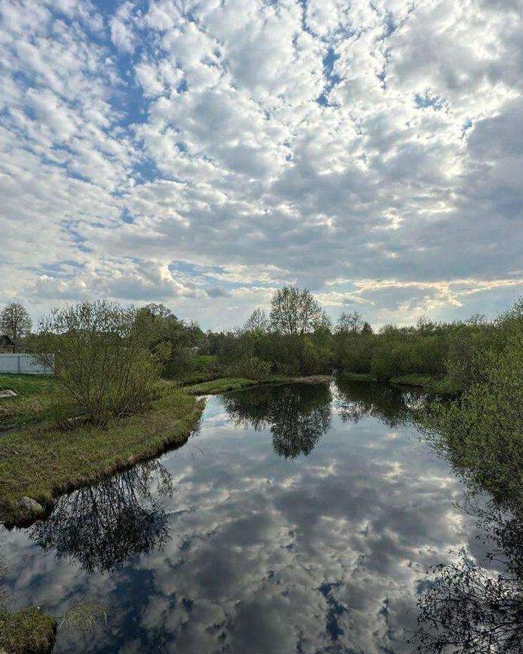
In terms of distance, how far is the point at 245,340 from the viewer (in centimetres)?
6903

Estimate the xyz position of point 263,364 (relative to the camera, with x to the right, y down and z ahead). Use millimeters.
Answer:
(351, 6332, 63783)

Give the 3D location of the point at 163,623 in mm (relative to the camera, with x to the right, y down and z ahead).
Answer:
(-2450, 7423, 9607)

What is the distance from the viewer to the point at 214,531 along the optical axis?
14501 mm

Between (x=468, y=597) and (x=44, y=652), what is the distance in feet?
34.4

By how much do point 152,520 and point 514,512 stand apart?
44.3 ft

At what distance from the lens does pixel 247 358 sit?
64269 millimetres

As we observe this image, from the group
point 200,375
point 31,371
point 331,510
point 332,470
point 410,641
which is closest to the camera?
point 410,641

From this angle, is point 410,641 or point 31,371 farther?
point 31,371

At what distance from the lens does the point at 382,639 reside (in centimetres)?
924

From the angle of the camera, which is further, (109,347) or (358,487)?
(109,347)

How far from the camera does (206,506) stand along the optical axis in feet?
54.9

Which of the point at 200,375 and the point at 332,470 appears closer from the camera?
the point at 332,470

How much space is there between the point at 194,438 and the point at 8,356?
1072 inches

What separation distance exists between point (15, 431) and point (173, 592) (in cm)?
1821

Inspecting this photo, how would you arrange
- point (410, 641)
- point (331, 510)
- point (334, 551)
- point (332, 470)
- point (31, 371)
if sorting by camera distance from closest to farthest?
point (410, 641) < point (334, 551) < point (331, 510) < point (332, 470) < point (31, 371)

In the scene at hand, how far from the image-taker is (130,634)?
9141 mm

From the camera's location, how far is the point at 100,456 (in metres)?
20.2

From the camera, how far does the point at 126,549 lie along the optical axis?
13.1 metres

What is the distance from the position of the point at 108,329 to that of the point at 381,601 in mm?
21263

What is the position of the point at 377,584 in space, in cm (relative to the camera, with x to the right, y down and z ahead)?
(340, 759, 1135)

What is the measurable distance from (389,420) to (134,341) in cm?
2307

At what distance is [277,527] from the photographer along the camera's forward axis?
14.8 metres
